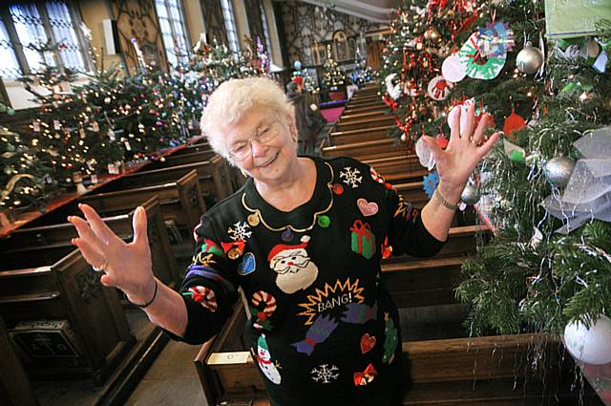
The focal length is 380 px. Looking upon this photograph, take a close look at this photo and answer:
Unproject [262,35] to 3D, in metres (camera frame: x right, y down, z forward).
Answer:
(-1.90, -7.33, 16.86)

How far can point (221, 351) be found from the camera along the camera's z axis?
5.04ft

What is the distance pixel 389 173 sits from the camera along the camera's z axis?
353cm

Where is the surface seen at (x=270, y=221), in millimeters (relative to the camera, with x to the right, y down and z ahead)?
(-98, 51, 1084)

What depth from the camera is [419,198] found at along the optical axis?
2.82 m

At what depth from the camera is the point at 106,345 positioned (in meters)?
2.61

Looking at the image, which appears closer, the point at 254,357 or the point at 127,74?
the point at 254,357

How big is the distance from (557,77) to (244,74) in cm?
998

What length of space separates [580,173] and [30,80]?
208 inches

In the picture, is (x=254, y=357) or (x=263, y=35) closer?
(x=254, y=357)

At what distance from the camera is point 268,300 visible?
3.49 feet

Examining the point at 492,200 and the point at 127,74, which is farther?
the point at 127,74

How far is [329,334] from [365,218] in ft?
1.14

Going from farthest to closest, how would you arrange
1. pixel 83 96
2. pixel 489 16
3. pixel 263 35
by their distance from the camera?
1. pixel 263 35
2. pixel 83 96
3. pixel 489 16

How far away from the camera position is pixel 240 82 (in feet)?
3.56

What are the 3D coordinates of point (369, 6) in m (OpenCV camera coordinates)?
(2.46, -7.51, 14.68)

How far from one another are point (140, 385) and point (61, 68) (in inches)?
167

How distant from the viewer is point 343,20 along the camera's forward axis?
18.9 m

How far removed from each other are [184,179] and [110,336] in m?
1.76

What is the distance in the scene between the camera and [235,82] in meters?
1.09

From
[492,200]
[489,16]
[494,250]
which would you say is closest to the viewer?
[494,250]

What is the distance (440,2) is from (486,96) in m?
1.02

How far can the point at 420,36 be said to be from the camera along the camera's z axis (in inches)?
119
